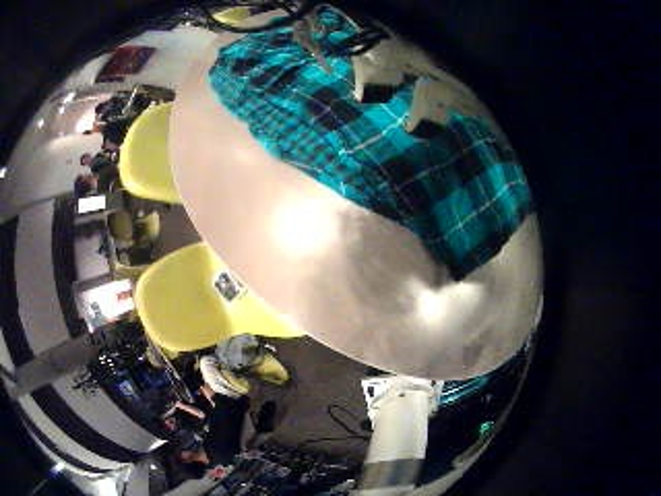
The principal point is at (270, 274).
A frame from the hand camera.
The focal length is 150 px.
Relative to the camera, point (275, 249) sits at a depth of 6 in.
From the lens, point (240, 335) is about 45 in away.
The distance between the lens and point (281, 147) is 5 in.
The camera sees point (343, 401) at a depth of 42 in.
